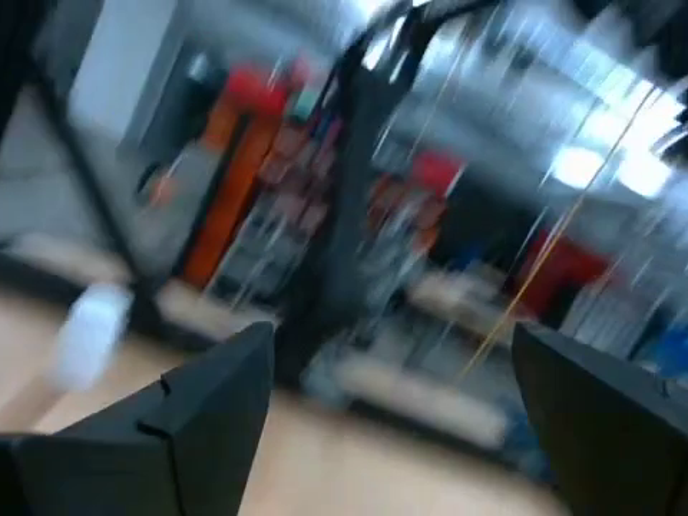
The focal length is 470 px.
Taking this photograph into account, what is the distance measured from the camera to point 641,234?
8.262ft

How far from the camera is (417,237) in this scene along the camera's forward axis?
2.183 metres

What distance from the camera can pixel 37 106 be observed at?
0.434 meters

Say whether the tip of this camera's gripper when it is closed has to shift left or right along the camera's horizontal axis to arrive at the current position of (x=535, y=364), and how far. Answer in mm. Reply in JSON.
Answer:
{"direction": "right", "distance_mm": 28}

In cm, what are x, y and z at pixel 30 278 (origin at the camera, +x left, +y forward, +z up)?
(32.1, 47.1, -2.1)

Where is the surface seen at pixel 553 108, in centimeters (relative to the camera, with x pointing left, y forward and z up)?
(-109.3, 238.7, 77.9)

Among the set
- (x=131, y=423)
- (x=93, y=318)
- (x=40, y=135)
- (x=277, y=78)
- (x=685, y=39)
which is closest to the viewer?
(x=131, y=423)

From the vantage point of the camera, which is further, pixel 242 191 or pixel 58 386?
pixel 242 191

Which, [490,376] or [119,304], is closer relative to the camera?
[119,304]

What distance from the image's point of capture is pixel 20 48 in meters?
0.415

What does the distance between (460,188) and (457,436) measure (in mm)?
2048

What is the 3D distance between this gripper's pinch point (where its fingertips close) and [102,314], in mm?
335

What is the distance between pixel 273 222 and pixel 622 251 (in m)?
1.921

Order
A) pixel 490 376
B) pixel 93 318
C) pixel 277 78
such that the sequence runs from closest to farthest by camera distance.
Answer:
pixel 93 318, pixel 277 78, pixel 490 376

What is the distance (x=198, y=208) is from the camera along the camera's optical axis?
249.7 cm

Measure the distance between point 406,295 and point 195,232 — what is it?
3.879 ft

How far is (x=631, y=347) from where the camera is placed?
2466 mm

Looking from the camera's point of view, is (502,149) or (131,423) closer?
(131,423)

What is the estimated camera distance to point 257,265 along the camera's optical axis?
2.315 m

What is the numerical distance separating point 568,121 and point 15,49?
8.323 feet

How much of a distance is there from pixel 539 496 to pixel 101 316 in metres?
0.541

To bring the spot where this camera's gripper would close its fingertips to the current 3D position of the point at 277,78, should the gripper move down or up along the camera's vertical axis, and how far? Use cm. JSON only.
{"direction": "up", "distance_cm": 93.4}

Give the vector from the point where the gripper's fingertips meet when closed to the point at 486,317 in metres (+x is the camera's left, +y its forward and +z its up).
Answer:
(-0.702, 2.189, -0.277)

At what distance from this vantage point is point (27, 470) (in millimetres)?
36

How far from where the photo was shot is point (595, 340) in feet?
8.015

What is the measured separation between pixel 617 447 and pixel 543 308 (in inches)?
107.05

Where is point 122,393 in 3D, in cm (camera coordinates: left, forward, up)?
(19.1, 39.7, -11.7)
